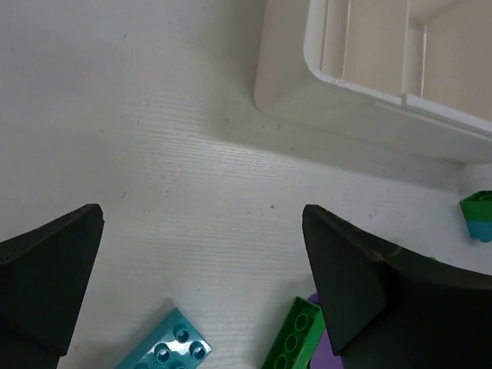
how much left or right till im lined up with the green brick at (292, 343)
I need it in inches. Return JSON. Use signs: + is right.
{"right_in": 2.2}
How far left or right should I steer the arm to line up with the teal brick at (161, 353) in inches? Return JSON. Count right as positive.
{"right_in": -1.2}
